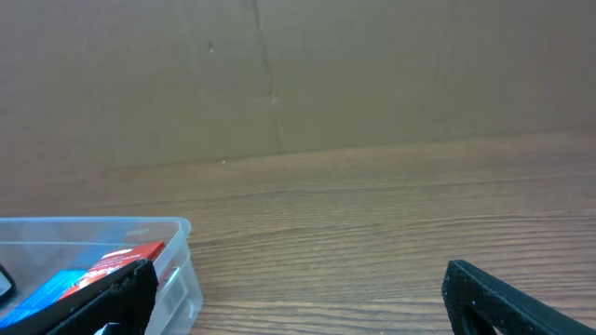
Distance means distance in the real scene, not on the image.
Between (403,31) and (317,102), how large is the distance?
0.195 meters

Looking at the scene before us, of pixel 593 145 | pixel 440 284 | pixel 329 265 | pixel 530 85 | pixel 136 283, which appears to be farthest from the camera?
pixel 530 85

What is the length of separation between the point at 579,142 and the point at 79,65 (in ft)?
3.065

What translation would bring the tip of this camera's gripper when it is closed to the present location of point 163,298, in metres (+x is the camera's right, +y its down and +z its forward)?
(-0.105, 0.071, 0.145)

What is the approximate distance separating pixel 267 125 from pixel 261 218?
23.8 centimetres

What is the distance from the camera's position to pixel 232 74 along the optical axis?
58.2cm

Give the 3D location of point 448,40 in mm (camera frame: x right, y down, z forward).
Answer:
(265, -218, 519)

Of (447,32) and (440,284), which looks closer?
(440,284)

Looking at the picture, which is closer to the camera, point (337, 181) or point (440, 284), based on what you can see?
point (440, 284)

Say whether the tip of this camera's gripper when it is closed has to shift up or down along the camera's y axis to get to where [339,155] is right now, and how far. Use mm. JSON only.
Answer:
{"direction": "up", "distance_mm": 55}

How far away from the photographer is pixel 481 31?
1.666 ft

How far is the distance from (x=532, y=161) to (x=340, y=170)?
305 millimetres

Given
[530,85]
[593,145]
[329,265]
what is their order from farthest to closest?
1. [530,85]
2. [593,145]
3. [329,265]

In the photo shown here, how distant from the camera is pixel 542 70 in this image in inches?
20.66

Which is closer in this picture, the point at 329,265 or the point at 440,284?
the point at 440,284

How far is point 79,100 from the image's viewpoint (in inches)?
25.01

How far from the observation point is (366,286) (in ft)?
1.018

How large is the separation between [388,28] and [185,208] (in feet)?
1.519

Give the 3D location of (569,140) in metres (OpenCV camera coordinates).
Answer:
(0.475, -0.044, 0.518)

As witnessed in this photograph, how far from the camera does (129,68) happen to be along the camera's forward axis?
0.594 metres

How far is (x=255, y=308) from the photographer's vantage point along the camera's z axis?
305 millimetres

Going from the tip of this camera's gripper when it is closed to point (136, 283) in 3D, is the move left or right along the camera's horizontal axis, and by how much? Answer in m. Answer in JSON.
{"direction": "left", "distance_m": 0.045}

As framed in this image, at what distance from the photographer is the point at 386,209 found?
420 millimetres

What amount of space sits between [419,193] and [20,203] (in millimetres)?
770

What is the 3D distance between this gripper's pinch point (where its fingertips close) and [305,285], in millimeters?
246

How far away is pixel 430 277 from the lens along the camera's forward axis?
307 millimetres

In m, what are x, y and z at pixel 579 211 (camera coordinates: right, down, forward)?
(0.343, 0.055, 0.361)
